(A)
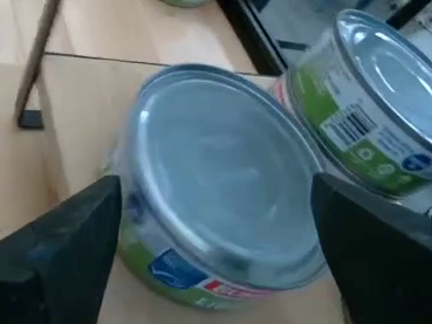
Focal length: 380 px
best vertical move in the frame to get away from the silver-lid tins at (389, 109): down
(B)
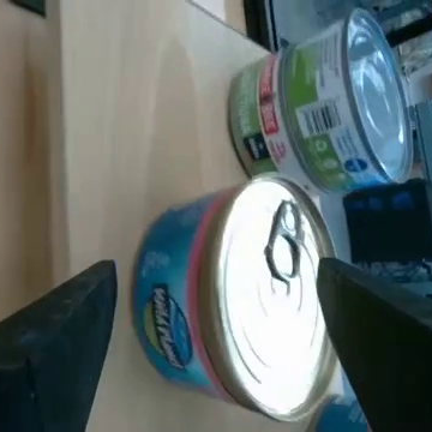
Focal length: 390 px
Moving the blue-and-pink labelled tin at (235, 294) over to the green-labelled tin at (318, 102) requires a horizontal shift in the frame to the right.
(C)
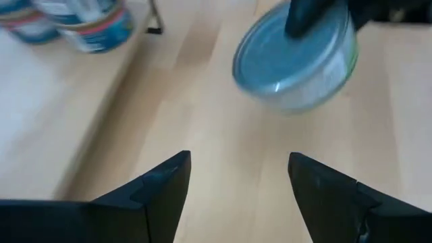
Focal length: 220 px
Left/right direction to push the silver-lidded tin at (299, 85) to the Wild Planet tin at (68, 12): left.
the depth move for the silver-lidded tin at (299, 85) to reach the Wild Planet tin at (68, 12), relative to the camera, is farther
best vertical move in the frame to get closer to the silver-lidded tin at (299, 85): up
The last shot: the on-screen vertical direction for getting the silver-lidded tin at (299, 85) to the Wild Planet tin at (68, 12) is up
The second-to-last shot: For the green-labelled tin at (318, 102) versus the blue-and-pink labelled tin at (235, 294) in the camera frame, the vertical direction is up.
